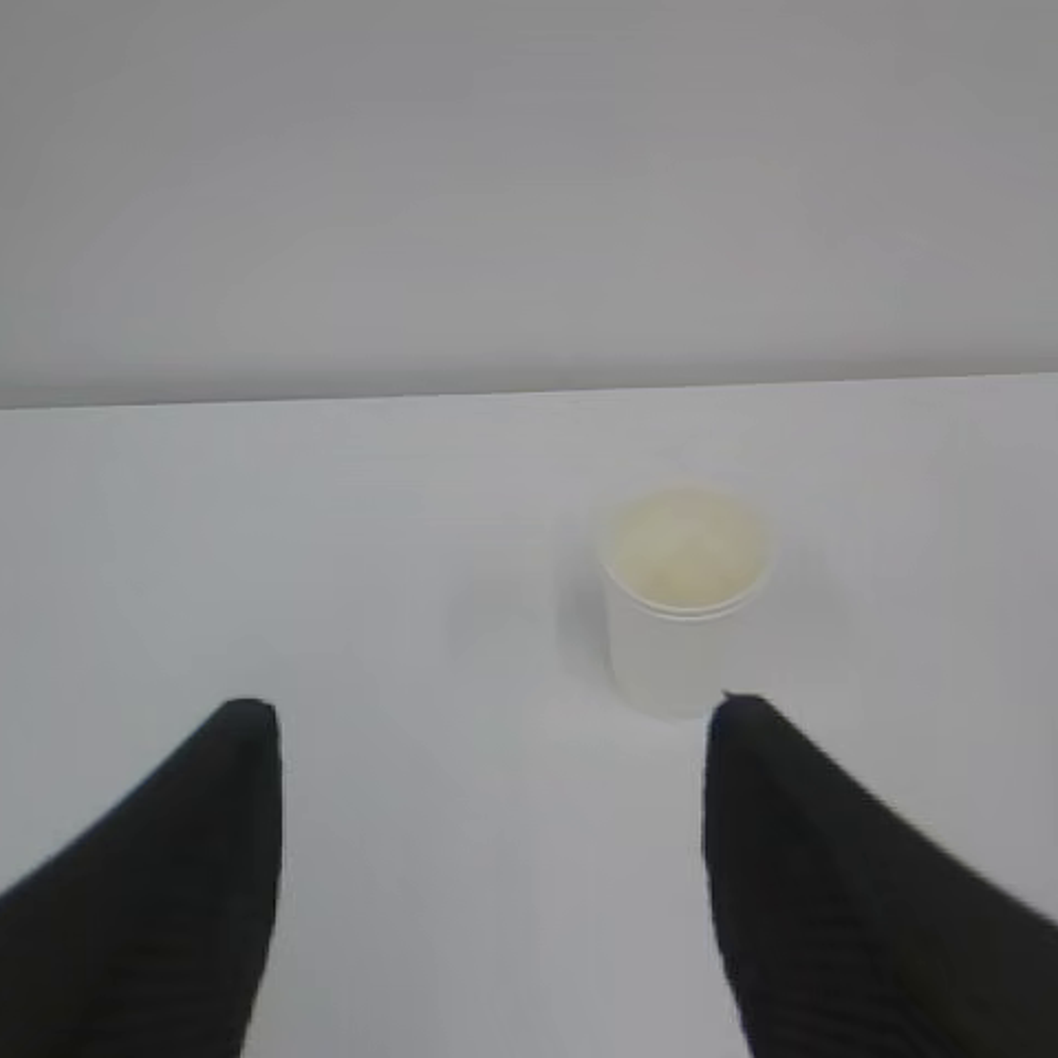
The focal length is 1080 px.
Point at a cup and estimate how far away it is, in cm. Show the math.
Pixel: (686, 552)
Edges: (607, 611), (755, 594)
Size in the image = sqrt((755 - 607)^2 + (611 - 594)^2) = 149 px
True size: about 6.0 cm
Distance from the camera = focal length * true size / size in the image = 1080 * 6.0 / 149 = 43.5 cm
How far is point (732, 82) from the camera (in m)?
0.542
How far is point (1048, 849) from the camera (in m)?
0.422
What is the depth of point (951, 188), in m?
0.584
